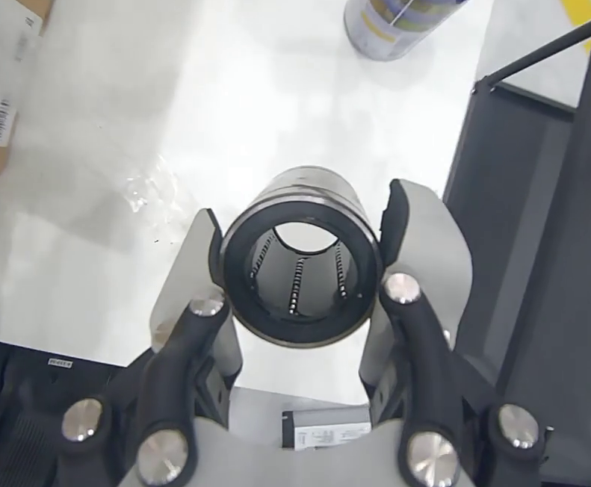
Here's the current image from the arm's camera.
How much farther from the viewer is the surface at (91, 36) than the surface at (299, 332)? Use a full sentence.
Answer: The depth offset of the surface at (91, 36) relative to the surface at (299, 332) is 15 centimeters.
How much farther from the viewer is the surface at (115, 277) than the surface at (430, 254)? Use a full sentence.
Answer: The depth offset of the surface at (115, 277) relative to the surface at (430, 254) is 20 centimeters.
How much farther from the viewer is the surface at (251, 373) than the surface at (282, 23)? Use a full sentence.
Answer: The depth offset of the surface at (251, 373) relative to the surface at (282, 23) is 6 centimeters.
